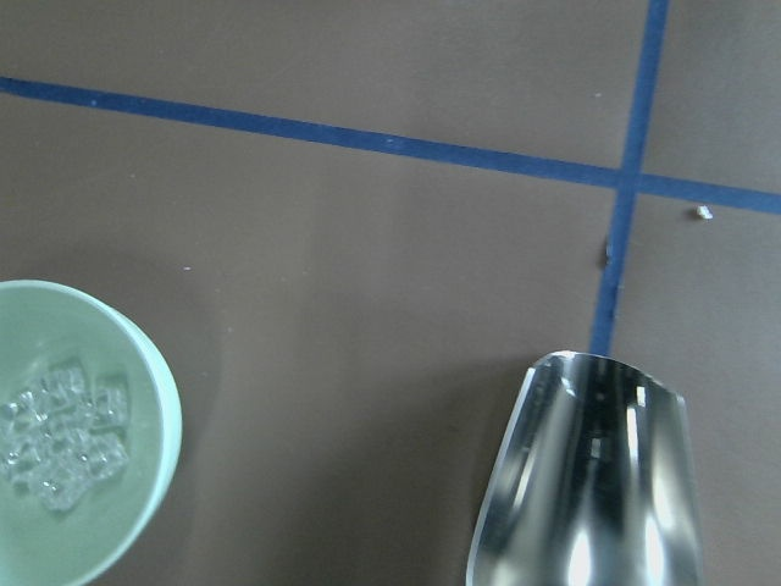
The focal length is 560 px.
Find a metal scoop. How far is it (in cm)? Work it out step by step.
Position in the image: (605, 475)
Opposite edges: (493, 468), (691, 468)
Size in the image = 691 - 493 = 198 px
Real size ≈ 9.4 cm
Distance from the camera = focal length · real size / size in the image = 560 · 9.4 / 198 = 26.6 cm
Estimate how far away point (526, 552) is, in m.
0.248
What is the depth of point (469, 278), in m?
0.288
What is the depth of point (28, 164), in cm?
31.0
